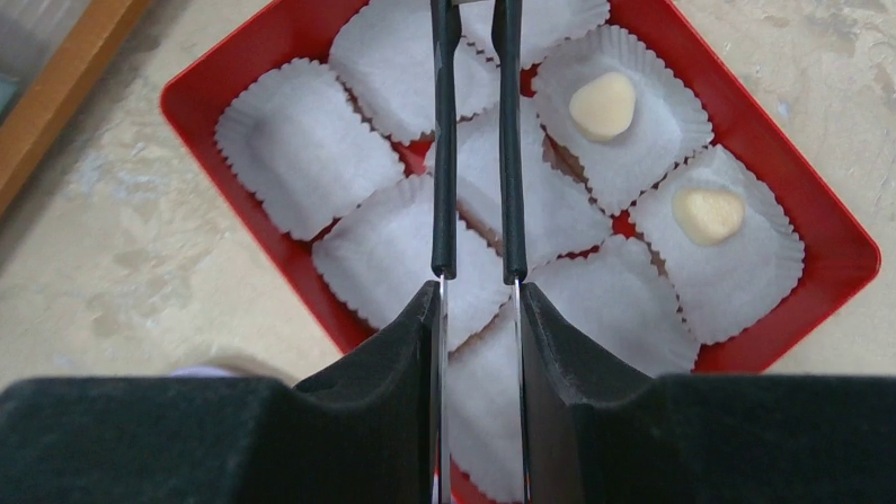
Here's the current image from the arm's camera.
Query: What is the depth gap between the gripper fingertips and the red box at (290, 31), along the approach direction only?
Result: 137 mm ahead.
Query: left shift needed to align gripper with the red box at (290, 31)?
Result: yes
